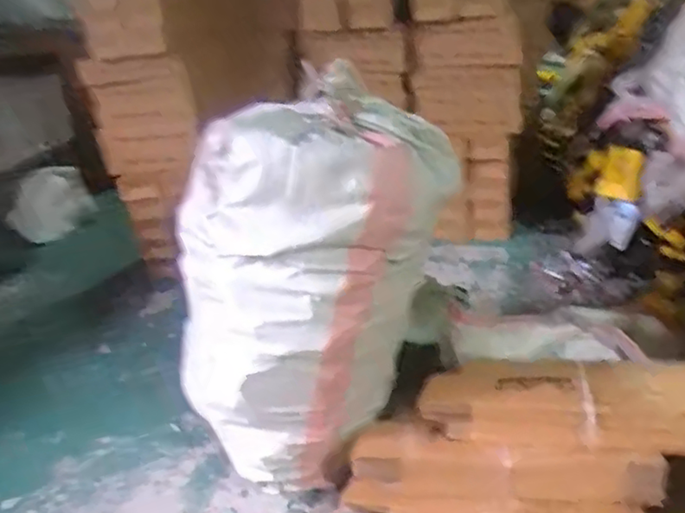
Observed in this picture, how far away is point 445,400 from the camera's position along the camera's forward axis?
1.136 metres

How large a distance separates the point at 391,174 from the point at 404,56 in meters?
1.396

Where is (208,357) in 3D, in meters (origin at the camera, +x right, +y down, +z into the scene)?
(-0.247, 0.186, 1.201)

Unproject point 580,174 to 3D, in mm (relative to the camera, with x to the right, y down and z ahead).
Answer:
(826, -283, 2256)

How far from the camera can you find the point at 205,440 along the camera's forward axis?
1.492 metres

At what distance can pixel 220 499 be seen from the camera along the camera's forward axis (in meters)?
1.282

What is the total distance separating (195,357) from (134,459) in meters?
0.413

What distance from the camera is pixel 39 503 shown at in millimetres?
1341

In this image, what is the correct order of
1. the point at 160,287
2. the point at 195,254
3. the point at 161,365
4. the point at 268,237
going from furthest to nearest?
the point at 160,287 → the point at 161,365 → the point at 195,254 → the point at 268,237

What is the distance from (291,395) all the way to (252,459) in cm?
17.8

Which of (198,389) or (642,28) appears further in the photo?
(642,28)

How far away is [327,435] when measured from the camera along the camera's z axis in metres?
1.181

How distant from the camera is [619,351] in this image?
121.4cm

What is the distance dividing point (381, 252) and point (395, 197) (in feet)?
0.298

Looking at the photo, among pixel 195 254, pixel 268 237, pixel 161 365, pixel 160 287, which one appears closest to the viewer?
pixel 268 237

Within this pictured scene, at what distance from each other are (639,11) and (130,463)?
7.082ft

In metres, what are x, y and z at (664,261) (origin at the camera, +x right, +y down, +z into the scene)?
(0.900, 0.013, 1.816)

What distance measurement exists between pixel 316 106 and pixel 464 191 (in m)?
1.232

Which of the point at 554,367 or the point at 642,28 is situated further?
the point at 642,28

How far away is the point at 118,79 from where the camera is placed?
217.4 centimetres

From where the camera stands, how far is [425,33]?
2.193 metres

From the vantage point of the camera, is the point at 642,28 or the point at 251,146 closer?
the point at 251,146

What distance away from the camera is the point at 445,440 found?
109.2cm
